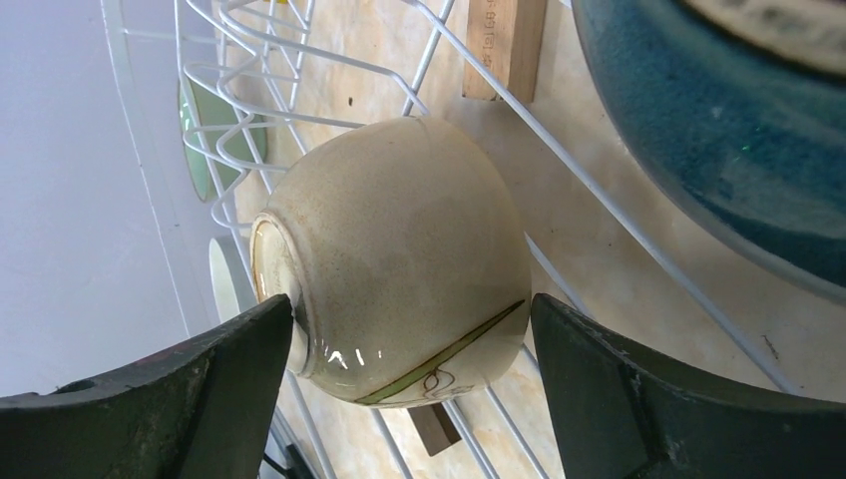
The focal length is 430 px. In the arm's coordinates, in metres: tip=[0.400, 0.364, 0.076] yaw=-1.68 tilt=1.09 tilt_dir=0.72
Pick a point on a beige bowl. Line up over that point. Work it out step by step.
Beige bowl: pixel (389, 243)
Spot straight below the gripper: (411, 301)
Error right in the picture ≈ 0.015 m (measured in the arm's xy plane; from this camera angle, the point appears left of the landing spot)
Error up in the picture ≈ 0.026 m
Picture right, in the arm's axes = (cos(yaw), sin(yaw)) = (cos(-1.68), sin(-1.68)) = (-0.109, -0.994)
Picture up, in the arm's axes = (-sin(yaw), cos(yaw)) = (0.994, -0.109)
Move = error right * picture right + error up * picture up = 0.015 * (-0.109, -0.994) + 0.026 * (0.994, -0.109) = (0.024, -0.018) m
New position = tip + move = (0.400, 0.364) + (0.024, -0.018) = (0.424, 0.346) m
Distance to move = sqrt(0.024^2 + (-0.018)^2) = 0.030 m
Already lined up (within 0.02 m)? 0.030 >= 0.02, so no
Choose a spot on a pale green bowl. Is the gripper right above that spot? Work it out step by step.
Pale green bowl: pixel (215, 114)
Spot straight below the gripper: (411, 301)
Error right in the picture ≈ -0.314 m
Error up in the picture ≈ 0.078 m
Picture right, in the arm's axes = (cos(yaw), sin(yaw)) = (cos(-1.68), sin(-1.68)) = (-0.109, -0.994)
Picture up, in the arm's axes = (-sin(yaw), cos(yaw)) = (0.994, -0.109)
Move = error right * picture right + error up * picture up = -0.314 * (-0.109, -0.994) + 0.078 * (0.994, -0.109) = (0.112, 0.304) m
New position = tip + move = (0.400, 0.364) + (0.112, 0.304) = (0.512, 0.668) m
Distance to move = sqrt(0.112^2 + 0.304^2) = 0.324 m
Lined up (within 0.02 m)? 0.324 >= 0.02, so no
